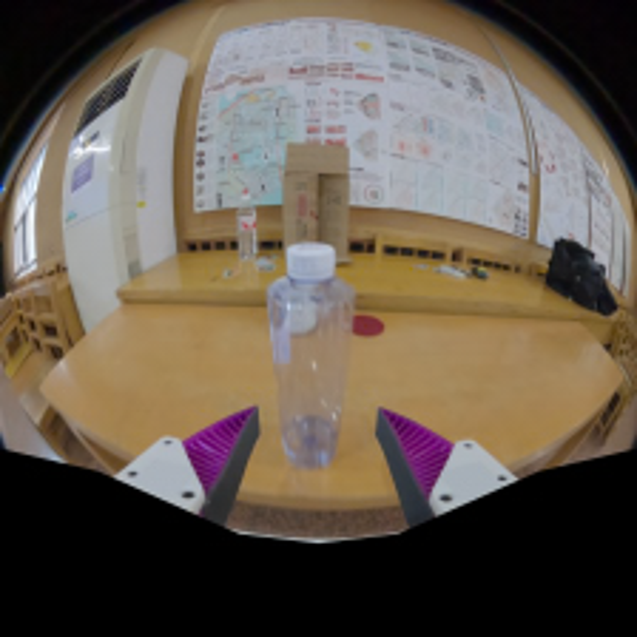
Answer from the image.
- nearer item, the spot at pixel 194,416 vs the spot at pixel 322,209: spot at pixel 194,416
- Euclidean distance the spot at pixel 513,251 to the spot at pixel 445,137 (millimetres): 678
- camera range to the spot at pixel 419,342 (millimetres): 484
- nearer item, the spot at pixel 445,137 vs the spot at pixel 354,422: spot at pixel 354,422
- estimated depth of the spot at pixel 513,251 (millimetres): 968
- depth of the spot at pixel 334,356 (millimetres): 178
